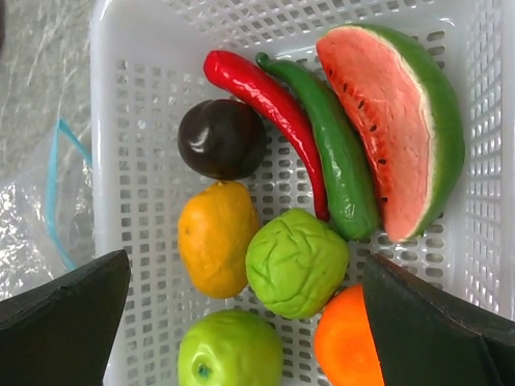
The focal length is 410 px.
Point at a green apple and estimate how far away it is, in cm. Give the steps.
Location: (229, 360)
Endpoints: (178, 362), (281, 362)
Apparent size = 281 - 178 = 103 px
Actual size: about 7.6 cm
Depth = focal length * actual size / apparent size = 410 * 7.6 / 103 = 30.3 cm
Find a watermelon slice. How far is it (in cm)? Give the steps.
Location: (398, 98)
Endpoints: (367, 25), (439, 212)
Apparent size = sqrt((439 - 367)^2 + (212 - 25)^2) = 200 px
Actual size: about 12.1 cm
Depth = focal length * actual size / apparent size = 410 * 12.1 / 200 = 24.8 cm
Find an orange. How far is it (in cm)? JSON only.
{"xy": [345, 350], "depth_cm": 24.2}
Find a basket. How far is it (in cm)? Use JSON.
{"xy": [479, 15], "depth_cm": 20.6}
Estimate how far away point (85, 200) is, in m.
0.465
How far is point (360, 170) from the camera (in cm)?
26.6
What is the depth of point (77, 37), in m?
0.465
